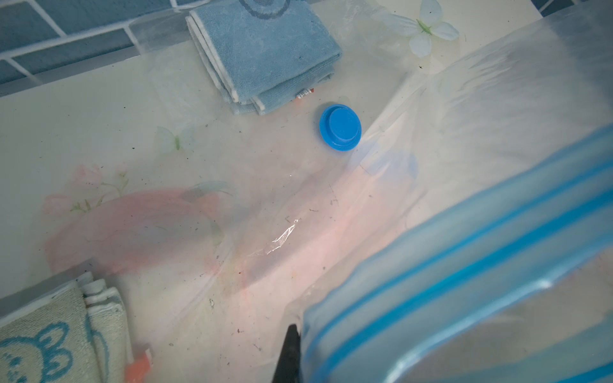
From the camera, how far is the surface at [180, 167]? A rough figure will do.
In camera coordinates, the surface at [180, 167] has a depth of 23cm.
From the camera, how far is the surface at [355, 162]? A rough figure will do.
In camera coordinates, the surface at [355, 162] has a depth of 25cm.
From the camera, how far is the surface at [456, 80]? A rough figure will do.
In camera coordinates, the surface at [456, 80] has a depth of 30cm.
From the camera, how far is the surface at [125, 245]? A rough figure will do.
In camera coordinates, the surface at [125, 245] has a depth of 21cm.
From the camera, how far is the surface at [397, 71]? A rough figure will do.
In camera coordinates, the surface at [397, 71] has a depth of 29cm.
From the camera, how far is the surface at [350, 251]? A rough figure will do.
In camera coordinates, the surface at [350, 251] has a depth of 23cm.
